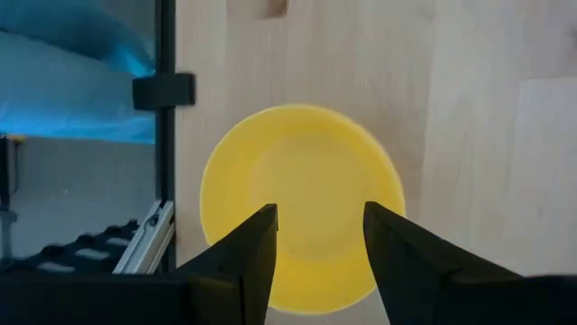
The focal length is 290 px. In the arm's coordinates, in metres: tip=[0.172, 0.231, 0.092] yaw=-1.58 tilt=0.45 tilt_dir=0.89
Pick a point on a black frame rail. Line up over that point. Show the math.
Black frame rail: pixel (166, 135)
Where the gripper would land: (353, 182)
Error right in the image ≈ -0.146 m
Error up in the image ≈ 0.031 m
Image right, in the arm's axes = (cos(yaw), sin(yaw)) = (cos(-1.58), sin(-1.58)) = (-0.009, -1.000)
Image up, in the arm's axes = (-sin(yaw), cos(yaw)) = (1.000, -0.009)
Move = error right · image right + error up · image up = -0.146 · (-0.009, -1.000) + 0.031 · (1.000, -0.009) = (0.032, 0.146) m
Goal = tip + move = (0.172, 0.231) + (0.032, 0.146) = (0.204, 0.377) m
Length of the move = √(0.032² + 0.146²) = 0.149 m
Lined up before the move (within 0.02 m)? 0.149 ≥ 0.02, so no
